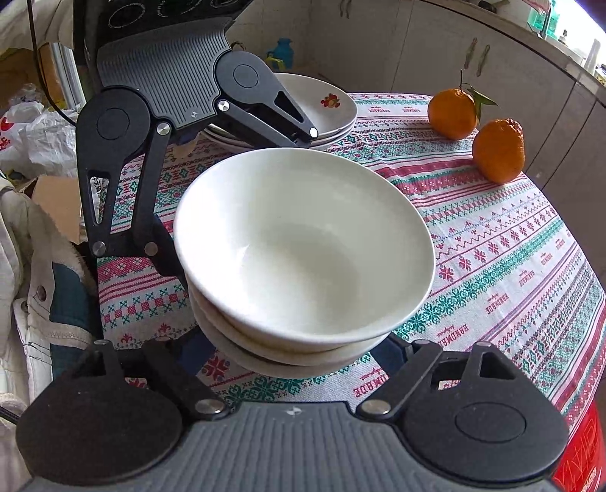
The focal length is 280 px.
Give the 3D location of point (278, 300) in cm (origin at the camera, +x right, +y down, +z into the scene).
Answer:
(-0.7, 1.9, 13.0)

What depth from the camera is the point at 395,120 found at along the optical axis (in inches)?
14.23

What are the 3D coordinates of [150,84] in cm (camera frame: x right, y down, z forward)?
(-7.5, -9.3, 11.4)

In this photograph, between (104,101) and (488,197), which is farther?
(488,197)

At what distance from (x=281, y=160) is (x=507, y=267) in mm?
253

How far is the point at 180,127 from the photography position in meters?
0.129

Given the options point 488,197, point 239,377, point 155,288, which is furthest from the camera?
point 488,197

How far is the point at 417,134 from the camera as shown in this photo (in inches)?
13.70

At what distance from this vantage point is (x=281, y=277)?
0.138 meters

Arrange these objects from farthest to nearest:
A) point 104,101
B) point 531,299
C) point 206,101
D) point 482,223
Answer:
point 482,223 → point 531,299 → point 206,101 → point 104,101

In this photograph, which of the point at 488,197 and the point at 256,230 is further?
the point at 488,197

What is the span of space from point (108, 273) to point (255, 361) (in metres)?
0.166

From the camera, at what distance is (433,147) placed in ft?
1.095

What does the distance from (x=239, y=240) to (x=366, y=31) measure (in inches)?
59.59

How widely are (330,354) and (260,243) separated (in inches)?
2.81

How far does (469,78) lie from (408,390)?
45.86 inches

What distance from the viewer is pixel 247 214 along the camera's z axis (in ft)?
0.453

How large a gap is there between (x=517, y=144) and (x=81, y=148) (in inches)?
16.67

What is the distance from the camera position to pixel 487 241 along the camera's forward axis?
24.8 cm

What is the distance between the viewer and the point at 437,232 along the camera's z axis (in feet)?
0.806

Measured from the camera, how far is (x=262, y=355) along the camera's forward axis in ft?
0.303

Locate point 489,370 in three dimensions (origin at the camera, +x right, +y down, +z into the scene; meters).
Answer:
(0.063, 0.036, 0.070)

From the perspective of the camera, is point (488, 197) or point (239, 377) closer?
point (239, 377)
